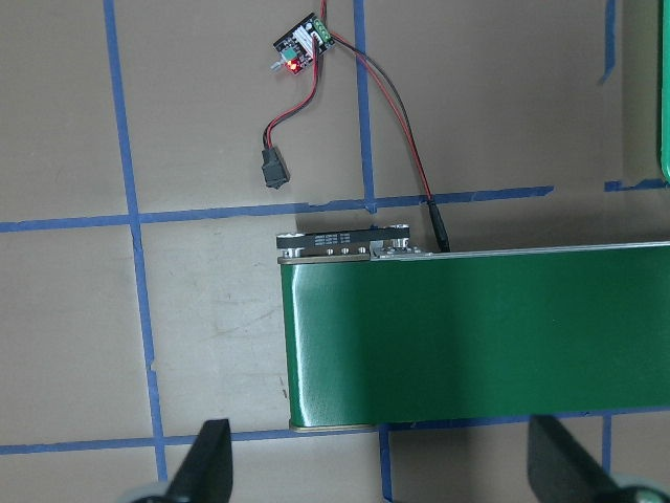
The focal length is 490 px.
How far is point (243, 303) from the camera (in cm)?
50.3
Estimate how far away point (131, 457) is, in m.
0.523
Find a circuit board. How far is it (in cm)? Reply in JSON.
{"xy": [294, 47], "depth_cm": 46.7}
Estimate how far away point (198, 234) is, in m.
0.494
